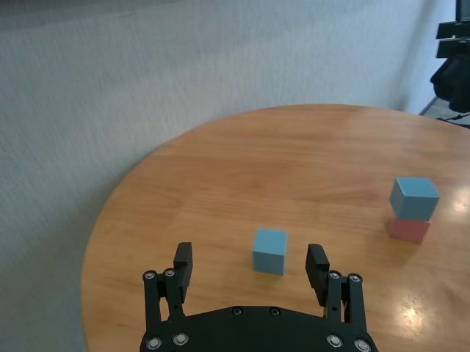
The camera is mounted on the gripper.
the lone blue block near [270, 251] grip opening (cm) ... 3.1
